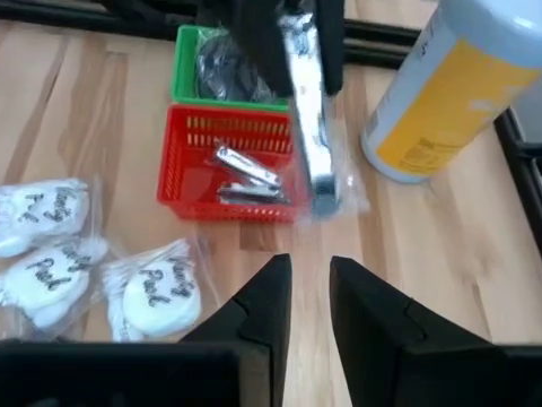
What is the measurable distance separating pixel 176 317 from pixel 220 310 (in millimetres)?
261

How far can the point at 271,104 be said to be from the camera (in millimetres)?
405

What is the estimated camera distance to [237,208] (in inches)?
13.33

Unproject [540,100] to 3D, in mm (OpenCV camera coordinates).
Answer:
(1500, -575, 2001)

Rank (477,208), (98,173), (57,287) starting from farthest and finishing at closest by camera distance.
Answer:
(477,208), (98,173), (57,287)

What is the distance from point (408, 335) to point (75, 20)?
1.809 ft

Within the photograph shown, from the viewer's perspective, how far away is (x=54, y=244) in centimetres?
32.5

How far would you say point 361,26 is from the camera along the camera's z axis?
543 millimetres

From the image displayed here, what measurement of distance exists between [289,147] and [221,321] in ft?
1.22

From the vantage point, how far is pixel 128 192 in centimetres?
38.2

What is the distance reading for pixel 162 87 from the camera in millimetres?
452

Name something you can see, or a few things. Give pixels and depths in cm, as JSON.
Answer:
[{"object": "red tray", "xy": [236, 170], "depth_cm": 40.3}, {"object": "green tray", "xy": [190, 68], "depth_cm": 42.0}, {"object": "yellow cylinder", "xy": [455, 92], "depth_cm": 32.0}]

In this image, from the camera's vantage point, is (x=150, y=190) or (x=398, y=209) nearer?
(x=150, y=190)

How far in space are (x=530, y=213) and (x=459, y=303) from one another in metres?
0.17

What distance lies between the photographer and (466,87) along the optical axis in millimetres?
312

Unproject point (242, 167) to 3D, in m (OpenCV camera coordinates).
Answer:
(-0.031, -0.039, 0.403)

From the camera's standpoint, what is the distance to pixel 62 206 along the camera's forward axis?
0.33 meters

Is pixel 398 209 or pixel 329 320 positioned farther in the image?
pixel 398 209
